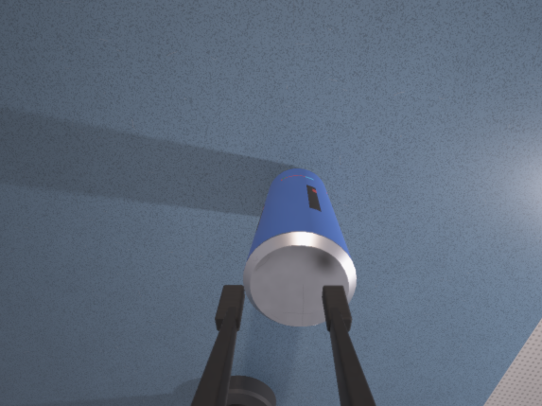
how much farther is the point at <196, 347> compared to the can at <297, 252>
21 centimeters.
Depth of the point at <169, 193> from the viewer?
26 centimeters.
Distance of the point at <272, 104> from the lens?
22 centimeters.
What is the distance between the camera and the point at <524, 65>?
19 centimeters.
